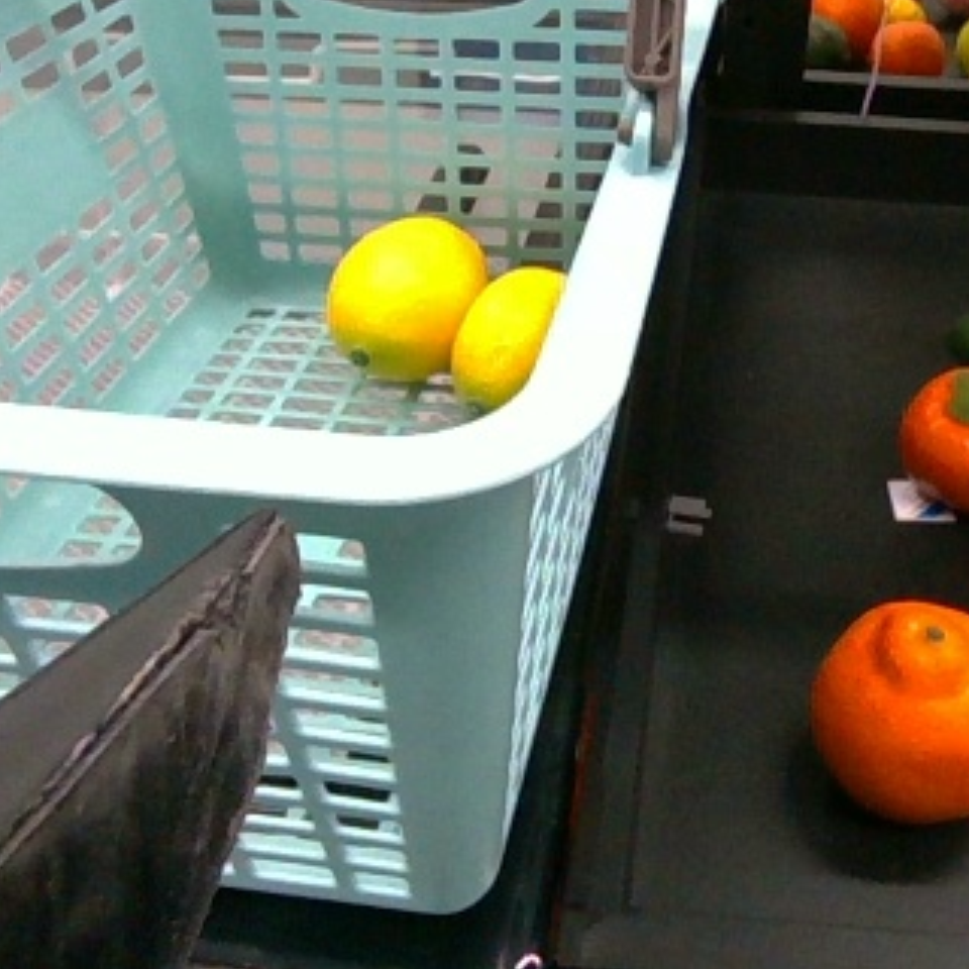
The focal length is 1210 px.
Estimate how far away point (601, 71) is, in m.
0.534
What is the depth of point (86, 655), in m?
0.079
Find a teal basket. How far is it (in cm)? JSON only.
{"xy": [40, 186], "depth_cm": 46.3}
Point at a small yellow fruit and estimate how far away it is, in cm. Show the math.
Position in the image: (504, 331)
Edges: (475, 402), (529, 267)
Apparent size = √((529 − 475)² + (402 − 267)²) = 145 px
Actual size ≈ 6.1 cm
Distance from the camera = focal length × actual size / apparent size = 1210 × 6.1 / 145 = 50.9 cm
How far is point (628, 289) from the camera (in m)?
0.241
